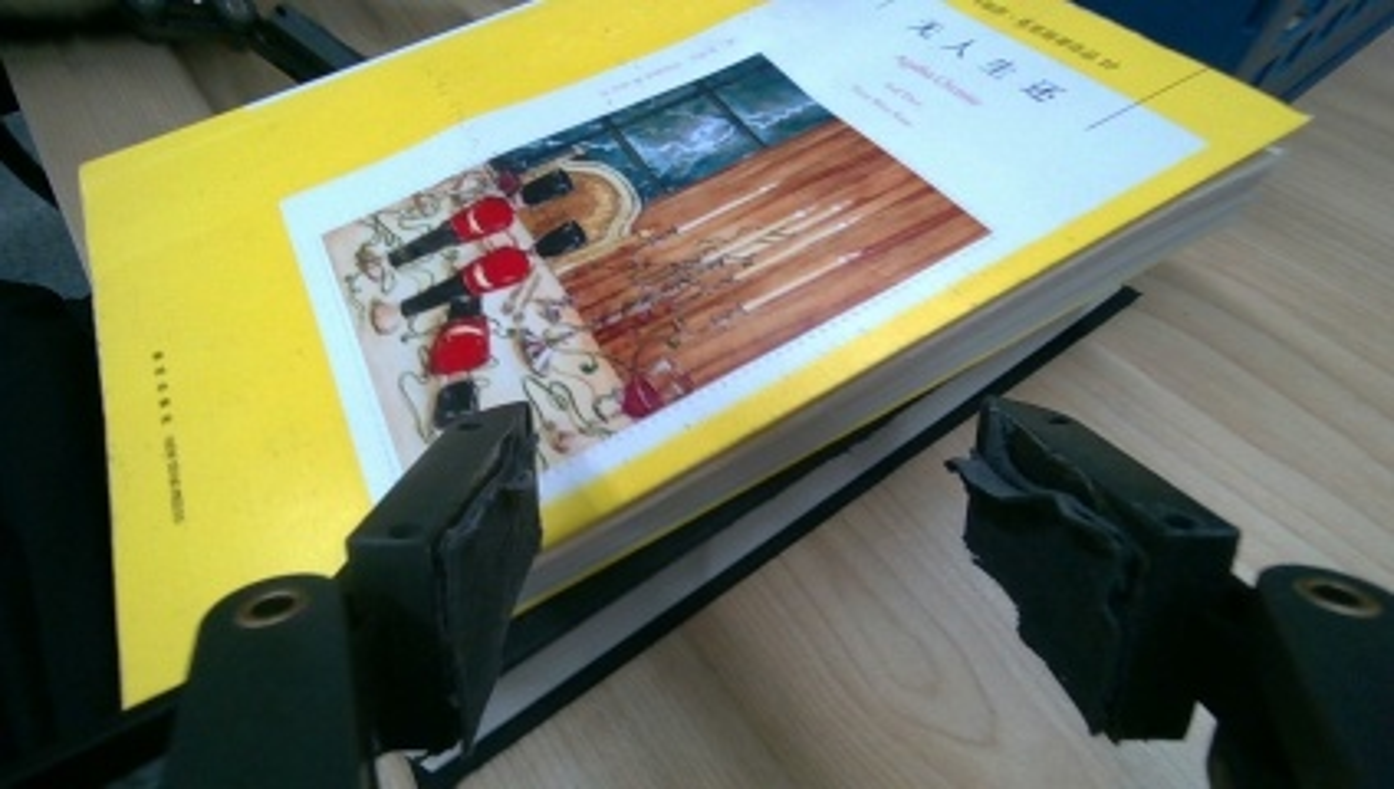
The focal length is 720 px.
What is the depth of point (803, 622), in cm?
15.5
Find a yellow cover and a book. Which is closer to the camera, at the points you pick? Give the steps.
Yellow cover: pixel (238, 488), depth ≈ 12.9 cm
Book: pixel (623, 215), depth ≈ 16.1 cm
Compare the depths: 12.9 < 16.1
Answer: yellow cover
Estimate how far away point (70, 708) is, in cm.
19.3
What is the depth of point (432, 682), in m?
0.065
